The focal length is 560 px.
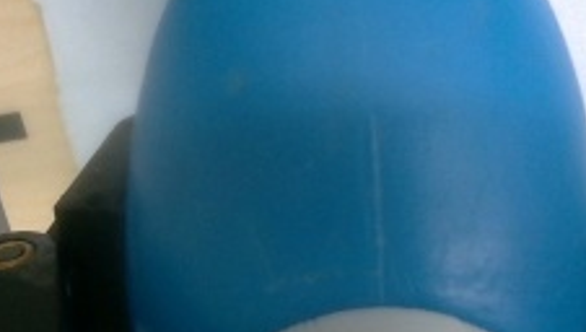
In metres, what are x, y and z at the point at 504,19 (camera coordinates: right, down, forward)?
(0.027, -0.019, 0.071)

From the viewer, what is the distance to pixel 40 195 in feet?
1.454

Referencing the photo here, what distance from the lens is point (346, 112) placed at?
2.53 inches

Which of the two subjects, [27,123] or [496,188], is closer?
[496,188]

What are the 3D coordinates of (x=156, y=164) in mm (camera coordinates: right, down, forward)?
(-17, 0, 70)

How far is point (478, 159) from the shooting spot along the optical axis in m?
0.065

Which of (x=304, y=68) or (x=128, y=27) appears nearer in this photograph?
(x=304, y=68)

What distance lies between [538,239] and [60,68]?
391 mm

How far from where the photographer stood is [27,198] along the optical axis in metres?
0.446

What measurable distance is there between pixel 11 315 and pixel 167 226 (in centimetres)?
1.9

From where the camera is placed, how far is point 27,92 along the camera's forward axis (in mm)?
410

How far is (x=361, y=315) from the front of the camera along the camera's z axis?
0.059 meters

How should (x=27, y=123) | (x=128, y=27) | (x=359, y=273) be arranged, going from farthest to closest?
1. (x=27, y=123)
2. (x=128, y=27)
3. (x=359, y=273)

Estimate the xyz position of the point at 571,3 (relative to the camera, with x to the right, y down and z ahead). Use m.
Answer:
(0.183, -0.107, 0.369)

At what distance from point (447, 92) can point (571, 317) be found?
0.031 metres

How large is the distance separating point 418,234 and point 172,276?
29mm

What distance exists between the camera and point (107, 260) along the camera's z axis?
78 millimetres

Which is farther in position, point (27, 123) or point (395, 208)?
point (27, 123)

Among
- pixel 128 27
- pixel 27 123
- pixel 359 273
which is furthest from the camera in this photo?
pixel 27 123

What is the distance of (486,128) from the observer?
6.6cm

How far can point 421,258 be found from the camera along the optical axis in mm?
62
